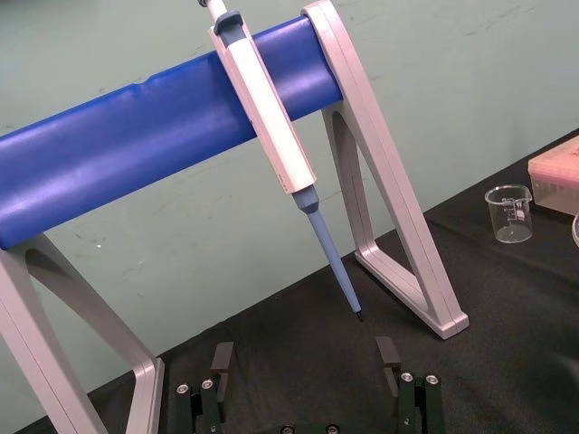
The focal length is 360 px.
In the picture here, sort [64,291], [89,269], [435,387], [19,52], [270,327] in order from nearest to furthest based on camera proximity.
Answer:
[435,387] → [64,291] → [270,327] → [19,52] → [89,269]

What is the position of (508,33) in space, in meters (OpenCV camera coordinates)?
(0.444, -0.377, 0.729)

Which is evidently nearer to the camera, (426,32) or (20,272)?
(20,272)

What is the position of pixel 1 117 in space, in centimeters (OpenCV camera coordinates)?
(-44.1, -15.2, 53.9)

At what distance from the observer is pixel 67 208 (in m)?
0.249

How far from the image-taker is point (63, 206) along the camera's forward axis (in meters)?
0.249

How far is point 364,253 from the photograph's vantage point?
0.383 meters

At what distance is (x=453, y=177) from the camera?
789mm

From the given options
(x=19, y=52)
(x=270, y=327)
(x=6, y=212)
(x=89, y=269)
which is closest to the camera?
(x=6, y=212)

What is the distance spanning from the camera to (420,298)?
0.301 m

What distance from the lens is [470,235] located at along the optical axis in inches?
14.23

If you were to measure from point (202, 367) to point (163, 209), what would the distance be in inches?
13.53

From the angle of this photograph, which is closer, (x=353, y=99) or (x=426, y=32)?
(x=353, y=99)

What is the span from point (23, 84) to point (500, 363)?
0.688 meters

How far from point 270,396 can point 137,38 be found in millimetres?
556

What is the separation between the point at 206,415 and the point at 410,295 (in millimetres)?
225

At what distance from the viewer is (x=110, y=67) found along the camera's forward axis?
563mm

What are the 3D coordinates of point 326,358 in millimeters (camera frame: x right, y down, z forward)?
(28, 119, 302)

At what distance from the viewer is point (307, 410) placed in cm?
26.3

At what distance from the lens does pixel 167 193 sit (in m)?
0.626

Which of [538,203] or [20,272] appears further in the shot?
[538,203]

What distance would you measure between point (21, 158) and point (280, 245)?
0.500 m

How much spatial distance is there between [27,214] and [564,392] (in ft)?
1.170
